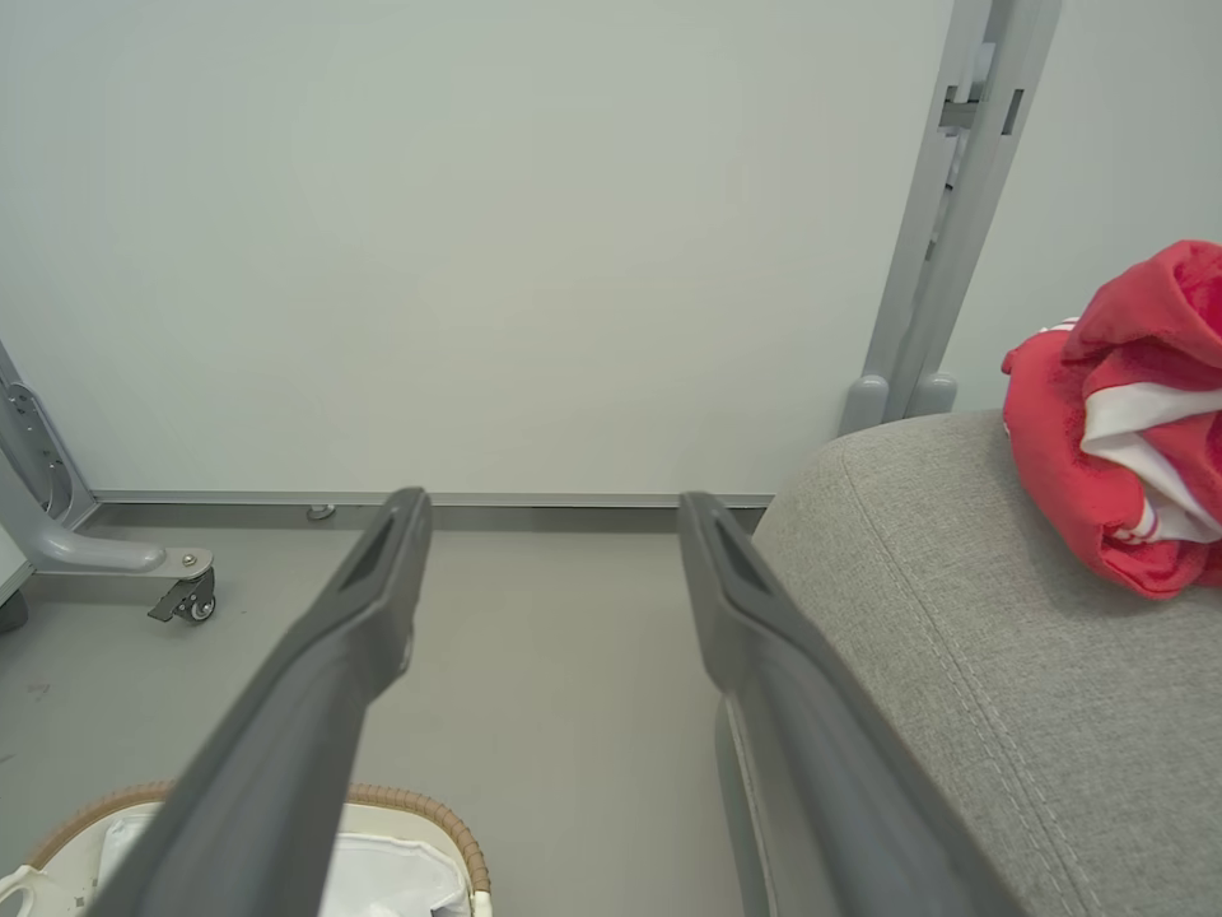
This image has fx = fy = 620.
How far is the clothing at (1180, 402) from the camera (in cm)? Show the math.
Actual size: about 13.0 cm
Opposite edges: (1169, 247), (1193, 585)
Apparent size = sqrt((1193 - 1169)^2 + (585 - 247)^2) = 339 px
Depth = focal length * actual size / apparent size = 620 * 13.0 / 339 = 23.8 cm
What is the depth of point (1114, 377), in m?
0.238
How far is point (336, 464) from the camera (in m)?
0.756
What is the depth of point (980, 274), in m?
0.576
